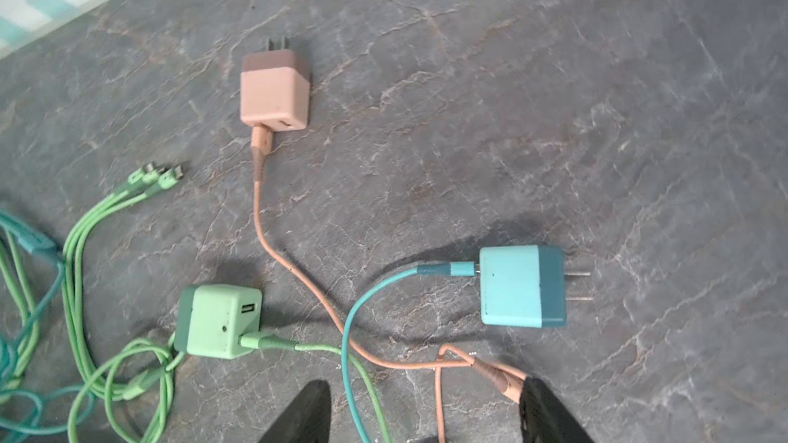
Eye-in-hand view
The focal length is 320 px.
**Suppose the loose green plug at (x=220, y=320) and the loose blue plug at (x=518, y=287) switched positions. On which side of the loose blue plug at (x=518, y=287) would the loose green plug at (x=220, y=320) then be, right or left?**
right

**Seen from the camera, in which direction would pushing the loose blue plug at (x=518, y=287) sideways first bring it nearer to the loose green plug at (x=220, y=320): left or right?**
left

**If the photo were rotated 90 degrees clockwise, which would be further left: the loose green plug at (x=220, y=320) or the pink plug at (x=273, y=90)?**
the loose green plug

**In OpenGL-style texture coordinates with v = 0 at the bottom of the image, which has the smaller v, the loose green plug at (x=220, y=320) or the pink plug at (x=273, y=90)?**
the loose green plug

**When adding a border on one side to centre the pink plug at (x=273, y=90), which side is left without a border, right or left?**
right

